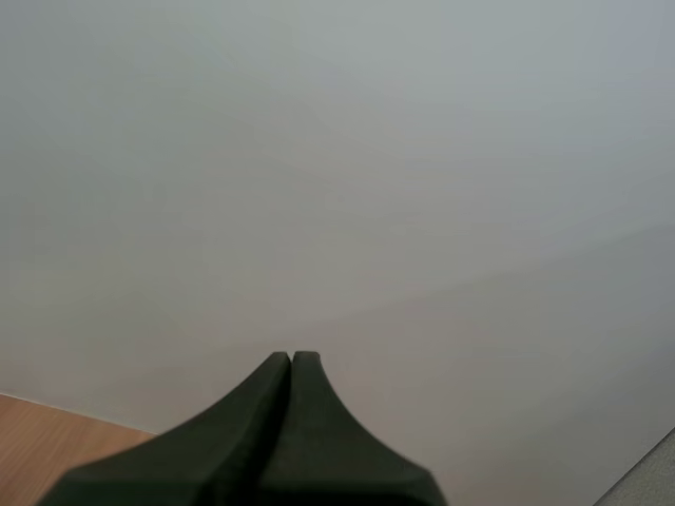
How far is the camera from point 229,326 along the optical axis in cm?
48.1

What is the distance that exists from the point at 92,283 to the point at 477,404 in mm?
482

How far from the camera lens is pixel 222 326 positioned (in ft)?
1.58

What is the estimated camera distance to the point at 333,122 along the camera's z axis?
34.1 centimetres

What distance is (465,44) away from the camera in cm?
30.0

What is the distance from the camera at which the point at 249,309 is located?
463 millimetres

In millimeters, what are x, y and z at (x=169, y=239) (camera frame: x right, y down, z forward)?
(-178, -18, 425)

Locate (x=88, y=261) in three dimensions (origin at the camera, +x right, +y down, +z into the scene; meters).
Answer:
(-0.283, 0.005, 0.456)

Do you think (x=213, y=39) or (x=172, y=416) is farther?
(x=172, y=416)

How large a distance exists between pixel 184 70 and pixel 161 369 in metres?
0.39

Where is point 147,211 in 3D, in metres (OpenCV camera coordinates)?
(-0.194, -0.046, 0.410)

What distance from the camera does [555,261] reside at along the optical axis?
38.4 cm

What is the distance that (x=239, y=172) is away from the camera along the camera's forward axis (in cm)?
37.5

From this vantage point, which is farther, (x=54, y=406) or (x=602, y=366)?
(x=54, y=406)

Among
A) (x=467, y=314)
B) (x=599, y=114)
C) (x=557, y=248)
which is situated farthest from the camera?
(x=467, y=314)

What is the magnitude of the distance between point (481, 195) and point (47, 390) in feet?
2.17

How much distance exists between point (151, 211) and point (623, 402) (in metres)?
0.56

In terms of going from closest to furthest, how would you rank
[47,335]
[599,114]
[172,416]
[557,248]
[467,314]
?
[599,114] < [557,248] < [467,314] < [47,335] < [172,416]

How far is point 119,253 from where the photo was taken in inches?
17.47

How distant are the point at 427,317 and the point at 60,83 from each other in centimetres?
40.9

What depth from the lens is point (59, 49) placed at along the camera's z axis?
337 millimetres

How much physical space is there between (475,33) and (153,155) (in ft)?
0.96

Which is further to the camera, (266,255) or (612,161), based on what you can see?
(266,255)
